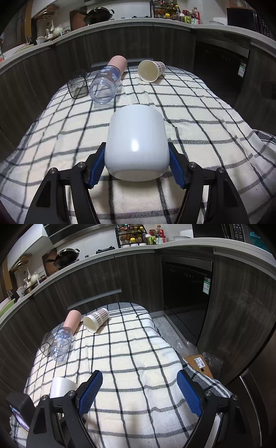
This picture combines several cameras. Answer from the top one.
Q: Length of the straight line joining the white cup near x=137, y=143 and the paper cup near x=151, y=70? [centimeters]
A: 27 centimeters
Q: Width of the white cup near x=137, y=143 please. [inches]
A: 2 inches
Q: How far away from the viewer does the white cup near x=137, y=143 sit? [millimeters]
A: 83 millimeters
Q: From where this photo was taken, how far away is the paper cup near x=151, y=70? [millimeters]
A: 295 millimeters
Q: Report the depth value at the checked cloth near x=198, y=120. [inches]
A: 7 inches
